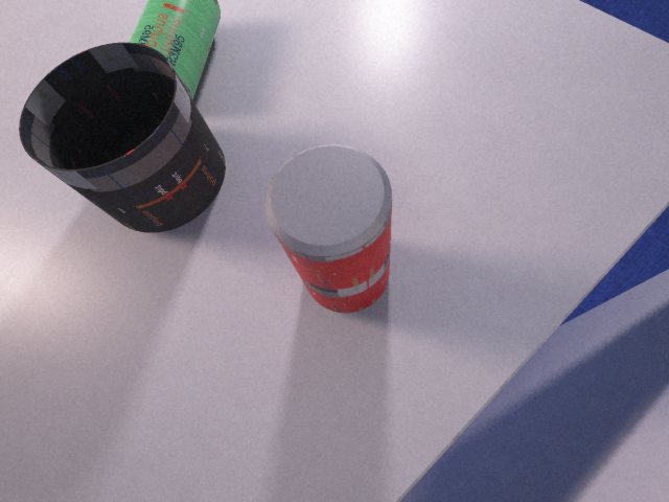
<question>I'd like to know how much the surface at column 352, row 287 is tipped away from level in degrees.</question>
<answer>90 degrees.</answer>
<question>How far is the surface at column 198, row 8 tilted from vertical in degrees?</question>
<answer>32 degrees.</answer>
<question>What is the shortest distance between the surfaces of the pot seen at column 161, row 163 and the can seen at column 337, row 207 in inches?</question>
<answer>4 in.</answer>
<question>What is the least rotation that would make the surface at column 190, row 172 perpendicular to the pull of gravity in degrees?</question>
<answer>90 degrees.</answer>
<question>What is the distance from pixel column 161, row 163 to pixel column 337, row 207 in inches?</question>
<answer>6 in.</answer>
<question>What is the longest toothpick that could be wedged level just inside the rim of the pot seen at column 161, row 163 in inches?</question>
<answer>4 in.</answer>
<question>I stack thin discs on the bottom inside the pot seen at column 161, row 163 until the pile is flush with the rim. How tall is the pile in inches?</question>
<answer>3 in.</answer>
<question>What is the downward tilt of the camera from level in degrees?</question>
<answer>66 degrees.</answer>
